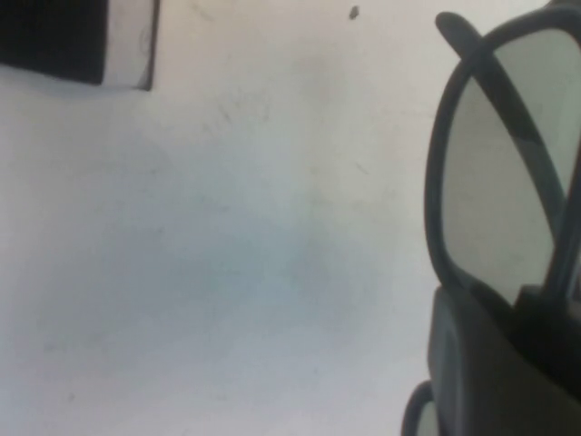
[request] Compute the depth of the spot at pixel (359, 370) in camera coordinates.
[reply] ~0.225 m
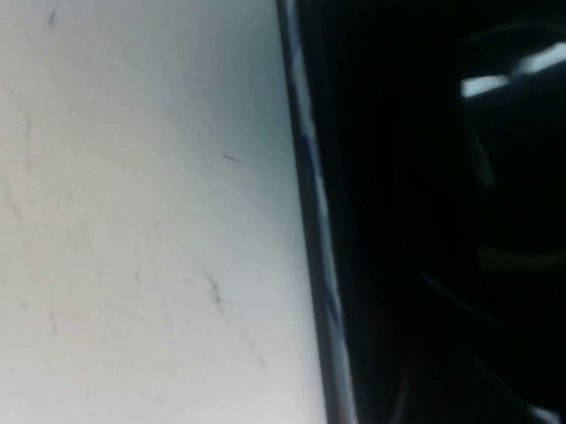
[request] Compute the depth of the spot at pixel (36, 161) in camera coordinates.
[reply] ~0.128 m
